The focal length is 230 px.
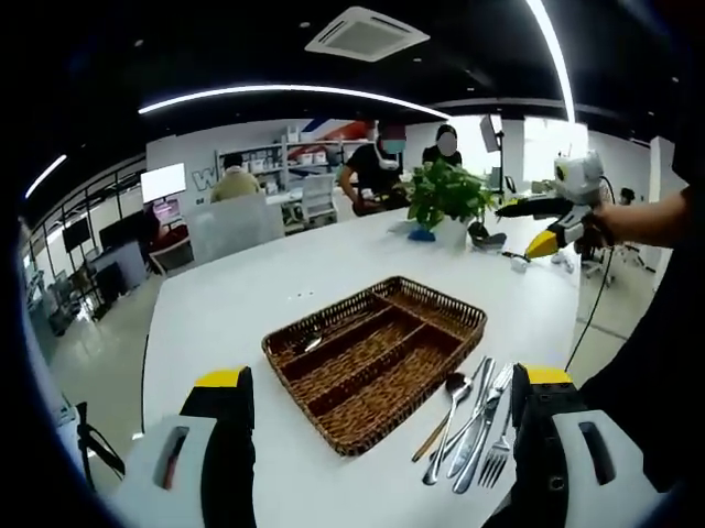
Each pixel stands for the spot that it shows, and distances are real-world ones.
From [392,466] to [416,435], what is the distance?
0.059m

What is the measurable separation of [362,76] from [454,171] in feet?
12.646

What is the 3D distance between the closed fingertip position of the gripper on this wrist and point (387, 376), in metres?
0.257

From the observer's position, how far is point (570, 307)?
45.4 centimetres

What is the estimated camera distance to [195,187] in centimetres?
330.7

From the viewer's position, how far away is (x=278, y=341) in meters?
0.396

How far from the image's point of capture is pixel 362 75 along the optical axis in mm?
3005

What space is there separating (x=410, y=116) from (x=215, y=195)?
5222 millimetres

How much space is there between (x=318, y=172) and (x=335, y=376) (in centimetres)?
484.6

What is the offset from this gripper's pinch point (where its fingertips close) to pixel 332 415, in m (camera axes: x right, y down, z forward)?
(-0.058, 0.159, 0.162)

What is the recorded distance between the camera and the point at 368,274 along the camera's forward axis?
0.698 meters

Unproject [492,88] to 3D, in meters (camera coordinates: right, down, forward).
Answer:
(2.369, -3.631, 3.107)

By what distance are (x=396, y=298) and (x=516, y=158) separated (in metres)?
5.303

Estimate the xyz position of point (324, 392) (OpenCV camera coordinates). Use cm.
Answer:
(-6.8, 16.6, 28.2)

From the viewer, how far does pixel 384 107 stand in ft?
14.761

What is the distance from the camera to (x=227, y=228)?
0.955m

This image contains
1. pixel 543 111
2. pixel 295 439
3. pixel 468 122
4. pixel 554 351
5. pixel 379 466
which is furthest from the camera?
pixel 468 122

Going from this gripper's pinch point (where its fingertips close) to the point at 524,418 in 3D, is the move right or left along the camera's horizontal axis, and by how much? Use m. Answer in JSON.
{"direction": "right", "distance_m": 0.062}

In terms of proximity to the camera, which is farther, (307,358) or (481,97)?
(481,97)

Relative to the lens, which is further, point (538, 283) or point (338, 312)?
point (538, 283)

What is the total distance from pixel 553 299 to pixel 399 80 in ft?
15.152

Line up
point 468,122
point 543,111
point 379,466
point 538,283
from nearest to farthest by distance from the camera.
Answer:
point 379,466 → point 538,283 → point 543,111 → point 468,122

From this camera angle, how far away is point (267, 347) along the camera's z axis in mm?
372

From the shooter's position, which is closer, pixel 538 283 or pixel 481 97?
pixel 538 283

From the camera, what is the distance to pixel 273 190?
4255 mm

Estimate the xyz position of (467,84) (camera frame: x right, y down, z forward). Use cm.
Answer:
(183.8, -366.6, 319.5)

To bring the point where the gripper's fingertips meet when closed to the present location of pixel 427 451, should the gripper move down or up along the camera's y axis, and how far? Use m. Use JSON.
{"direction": "down", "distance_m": 0.184}
